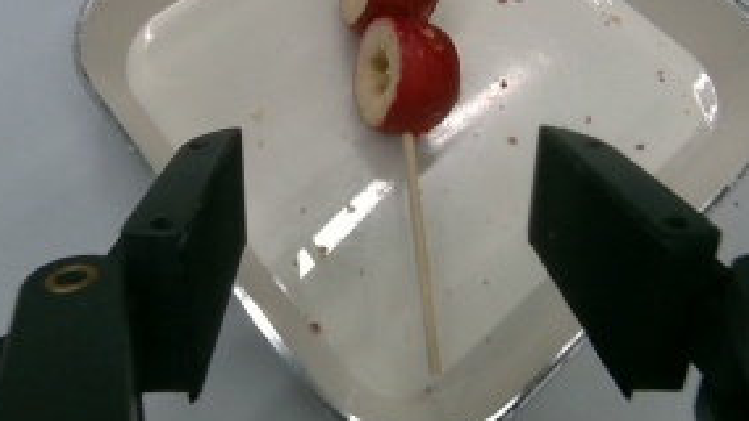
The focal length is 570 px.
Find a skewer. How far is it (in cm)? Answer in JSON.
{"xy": [400, 46], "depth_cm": 13.3}
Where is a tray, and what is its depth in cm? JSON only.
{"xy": [206, 19], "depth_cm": 17.4}
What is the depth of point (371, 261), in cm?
14.3
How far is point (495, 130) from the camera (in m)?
0.16
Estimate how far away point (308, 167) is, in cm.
15.3
